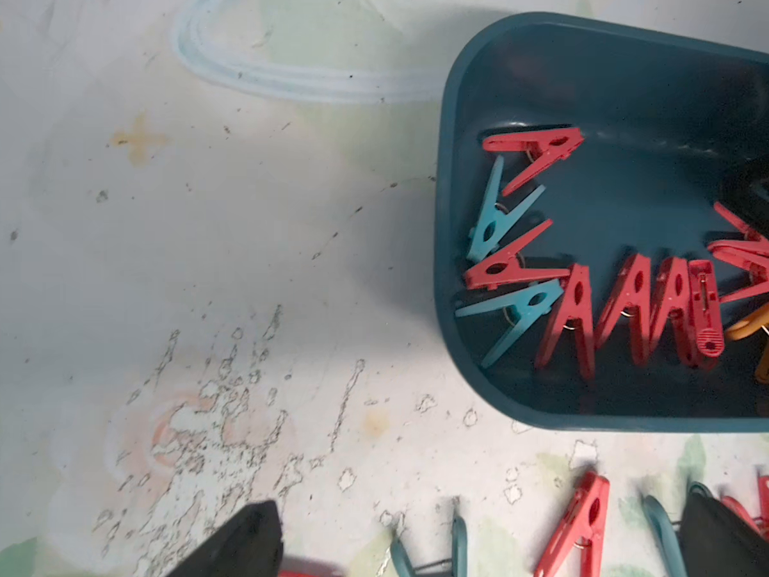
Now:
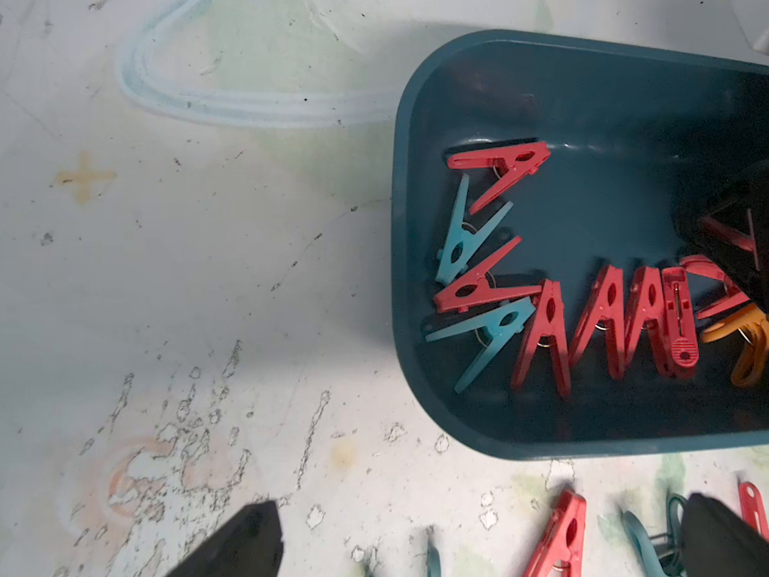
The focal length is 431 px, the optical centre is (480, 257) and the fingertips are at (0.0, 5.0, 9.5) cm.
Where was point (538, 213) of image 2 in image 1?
[569, 198]
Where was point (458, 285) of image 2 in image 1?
[488, 263]
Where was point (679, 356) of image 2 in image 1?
[704, 345]
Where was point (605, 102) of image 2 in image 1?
[640, 91]
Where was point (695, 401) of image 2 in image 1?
[718, 390]
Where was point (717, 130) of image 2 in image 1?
[748, 127]
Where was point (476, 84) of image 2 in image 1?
[517, 67]
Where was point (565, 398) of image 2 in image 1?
[588, 379]
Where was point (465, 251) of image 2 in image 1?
[497, 231]
